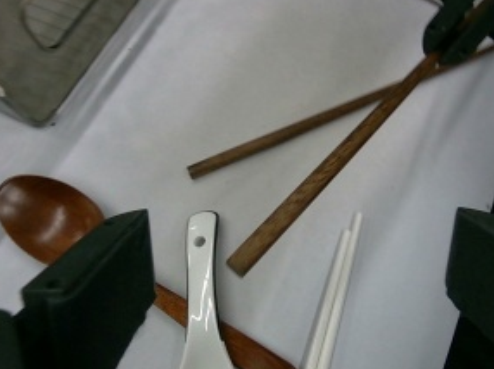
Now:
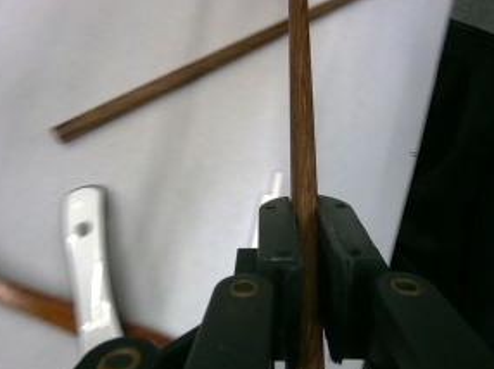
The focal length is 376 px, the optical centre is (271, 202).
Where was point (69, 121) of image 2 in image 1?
[199, 163]
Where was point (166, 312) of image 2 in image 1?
[254, 320]
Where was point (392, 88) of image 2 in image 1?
[468, 148]
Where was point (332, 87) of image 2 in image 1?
[410, 145]
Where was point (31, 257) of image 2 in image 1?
[159, 261]
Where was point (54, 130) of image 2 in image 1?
[187, 169]
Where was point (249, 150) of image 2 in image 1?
[335, 194]
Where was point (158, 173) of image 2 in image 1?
[259, 206]
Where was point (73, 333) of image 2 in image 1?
[183, 324]
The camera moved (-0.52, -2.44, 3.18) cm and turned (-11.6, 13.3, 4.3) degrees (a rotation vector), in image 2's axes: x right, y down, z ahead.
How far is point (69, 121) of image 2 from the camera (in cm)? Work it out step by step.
In image 1: (199, 163)
Lens distortion: small
Corrected for the turn = (199, 163) rotated by (11.6, -13.3, -4.3) degrees = (90, 86)
Parallax in y = 86 - 121 = -35 px
Pixels from centre = 86 - 202 = -116 px
Depth = (focal length * move down - pixels from centre * move ahead) / parallax = (376 * (-2.44) - (-116) * 3.18) / (-35) = (-917.44 - (-368.88)) / (-35) = -548.56 / (-35) = 15.7 cm
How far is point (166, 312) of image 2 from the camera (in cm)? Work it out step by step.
In image 1: (254, 320)
Lens distortion: small
Corrected for the turn = (254, 320) rotated by (11.6, -13.3, -4.3) degrees = (173, 247)
Parallax in y = 247 - 312 = -65 px
Pixels from centre = 247 - 202 = 45 px
Depth = (focal length * move down - pixels from centre * move ahead) / parallax = (376 * (-2.44) - 45 * 3.18) / (-65) = (-917.44 - 143.1) / (-65) = -1060.54 / (-65) = 16.3 cm
